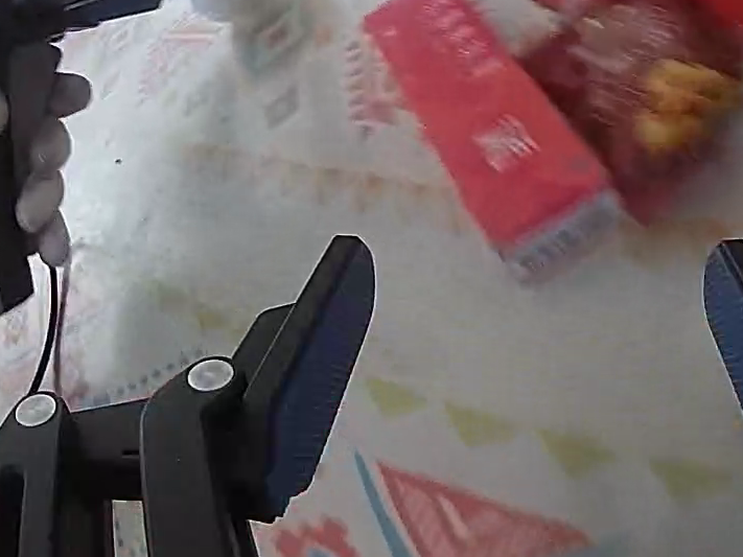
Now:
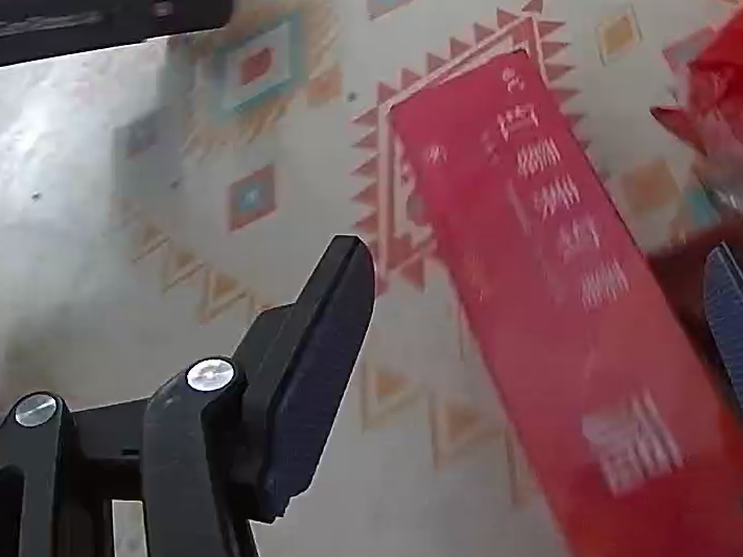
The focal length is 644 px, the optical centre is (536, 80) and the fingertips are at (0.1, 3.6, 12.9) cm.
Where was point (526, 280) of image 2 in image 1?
[442, 77]
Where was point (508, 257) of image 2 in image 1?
[432, 69]
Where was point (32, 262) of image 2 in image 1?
[118, 202]
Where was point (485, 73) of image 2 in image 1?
out of view
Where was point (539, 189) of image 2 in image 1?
[450, 32]
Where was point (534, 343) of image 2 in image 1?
[444, 105]
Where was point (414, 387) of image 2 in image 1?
[389, 180]
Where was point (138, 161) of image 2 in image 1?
[195, 114]
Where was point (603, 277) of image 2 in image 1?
[486, 65]
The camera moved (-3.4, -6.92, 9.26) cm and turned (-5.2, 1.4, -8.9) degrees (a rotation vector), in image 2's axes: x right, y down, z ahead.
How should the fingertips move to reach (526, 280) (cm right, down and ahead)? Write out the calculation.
In image 1: (442, 77)
Lens distortion: small
With the camera's turn undone = (442, 77) rotated by (5.2, -1.4, 8.9) degrees = (432, 3)
Parallax in y = 3 − 280 = -277 px
Pixels from centre = 3 − 80 = -77 px
Depth = (focal length × move down − pixels from centre × move ahead) / parallax = (644 × (-6.92) − (-77) × 9.26) / (-277) = (-4456.48 − (-713.02)) / (-277) = -3743.46 / (-277) = 13.5 cm
Right of the camera = (x − centre x) × depth / focal length = (526 − 536) × 13.5 / 644 = -0.2 cm
Down from the camera = (y − centre y) × depth / focal length = (280 − 80) × 13.5 / 644 = 4.2 cm
From the fingertips = (right, down, depth) − fingertips = (-0.2, 4.2, 13.5) − (0.1, 3.6, 12.9) = (-0.3, 0.6, 0.6) cm
Is that point where the fingertips would close? yes
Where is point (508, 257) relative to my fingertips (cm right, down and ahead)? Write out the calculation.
In image 1: (432, 69)
Lens distortion: small
With the camera's turn undone = (432, 69) rotated by (5.2, -1.4, 8.9) degrees = (423, -7)
Parallax in y = -7 − 257 = -264 px
Pixels from centre = -7 − 80 = -87 px
Depth = (focal length × move down − pixels from centre × move ahead) / parallax = (644 × (-6.92) − (-87) × 9.26) / (-264) = (-4456.48 − (-805.62)) / (-264) = -3650.86 / (-264) = 13.8 cm
Right of the camera = (x − centre x) × depth / focal length = (508 − 536) × 13.8 / 644 = -0.6 cm
Down from the camera = (y − centre y) × depth / focal length = (257 − 80) × 13.8 / 644 = 3.8 cm
From the fingertips = (right, down, depth) − fingertips = (-0.6, 3.8, 13.8) − (0.1, 3.6, 12.9) = (-0.7, 0.2, 0.9) cm
Is that point where the fingertips would close? maybe
